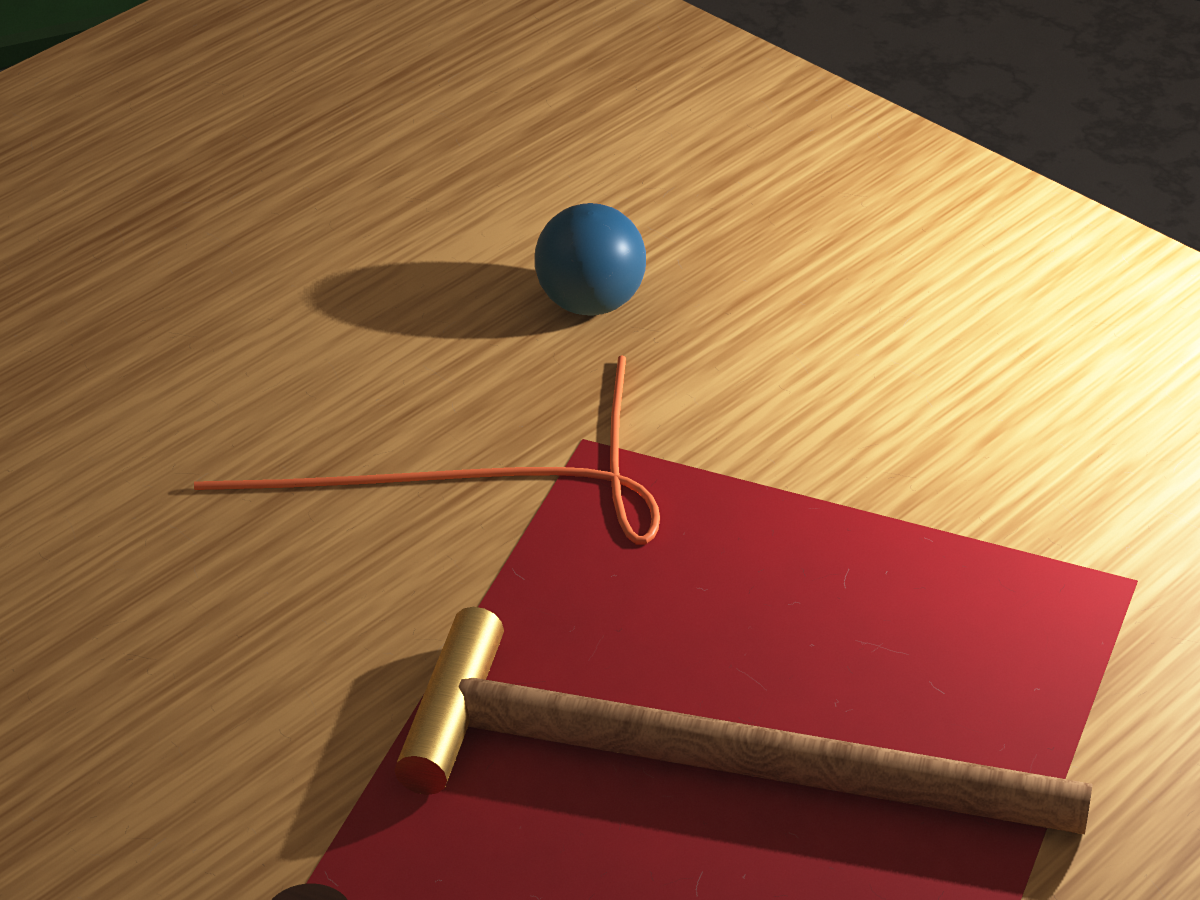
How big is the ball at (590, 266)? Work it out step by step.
Real size ≈ 6.5 cm
Edges: (590, 203), (590, 314)
Size in pixels = 314 − 203 = 111 px
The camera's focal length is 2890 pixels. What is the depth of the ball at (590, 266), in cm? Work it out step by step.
Depth = focal length × real size ÷ size in pixels = 2890 × 6.5 ÷ 111 = 169.2 cm
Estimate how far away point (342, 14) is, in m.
1.993
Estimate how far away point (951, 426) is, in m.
1.653
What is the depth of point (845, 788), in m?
1.419
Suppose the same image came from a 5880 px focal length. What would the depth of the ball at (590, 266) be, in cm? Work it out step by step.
Depth = focal length × real size ÷ size in pixels = 5880 × 6.5 ÷ 111 = 344.3 cm
